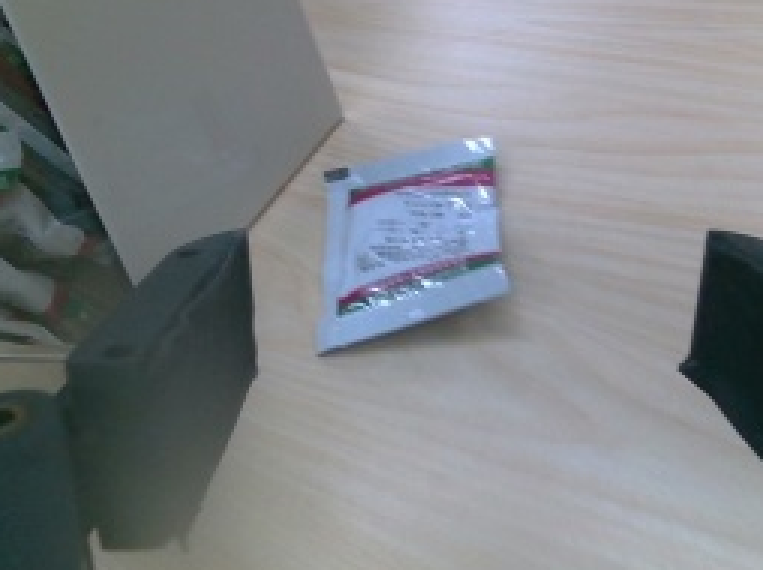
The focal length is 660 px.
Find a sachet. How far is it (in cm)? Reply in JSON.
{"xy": [413, 241], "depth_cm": 23.5}
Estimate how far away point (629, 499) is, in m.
0.17
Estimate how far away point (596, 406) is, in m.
0.19
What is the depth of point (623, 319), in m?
0.21
